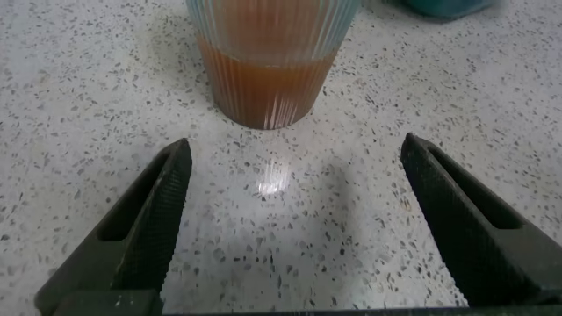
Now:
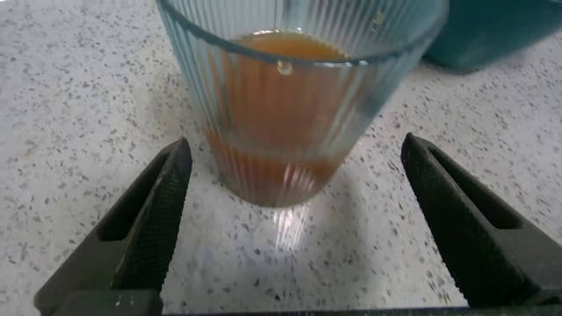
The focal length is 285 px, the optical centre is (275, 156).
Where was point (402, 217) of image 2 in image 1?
[374, 140]
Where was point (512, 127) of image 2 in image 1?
[480, 70]
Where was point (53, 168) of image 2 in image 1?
[65, 93]
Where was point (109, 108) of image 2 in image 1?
[112, 44]
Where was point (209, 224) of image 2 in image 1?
[205, 141]
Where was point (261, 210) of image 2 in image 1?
[250, 131]
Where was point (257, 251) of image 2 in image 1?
[247, 164]
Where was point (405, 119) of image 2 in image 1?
[383, 61]
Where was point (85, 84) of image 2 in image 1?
[89, 23]
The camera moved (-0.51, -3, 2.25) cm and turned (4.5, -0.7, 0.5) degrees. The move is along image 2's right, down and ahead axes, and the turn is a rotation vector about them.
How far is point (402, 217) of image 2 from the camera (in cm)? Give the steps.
Match in image 1: (374, 140)
Lens distortion: small
With the camera's turn undone = (374, 140) rotated by (-4.5, 0.7, -0.5) degrees = (378, 162)
Disparity in y = 162 - 217 = -55 px
Pixels from centre = 162 - 156 = 6 px
Depth = (focal length * move down - pixels from centre * move ahead) / disparity = (285 * (-3) - 6 * 2.25) / (-55) = (-855 - 13.5) / (-55) = -868.5 / (-55) = 15.8 cm
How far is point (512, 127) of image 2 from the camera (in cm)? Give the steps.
Match in image 1: (480, 70)
Lens distortion: small
With the camera's turn undone = (480, 70) rotated by (-4.5, 0.7, -0.5) degrees = (480, 92)
Disparity in y = 92 - 127 = -35 px
Pixels from centre = 92 - 156 = -64 px
Depth = (focal length * move down - pixels from centre * move ahead) / disparity = (285 * (-3) - (-64) * 2.25) / (-35) = (-855 - (-144)) / (-35) = -711 / (-35) = 20.3 cm
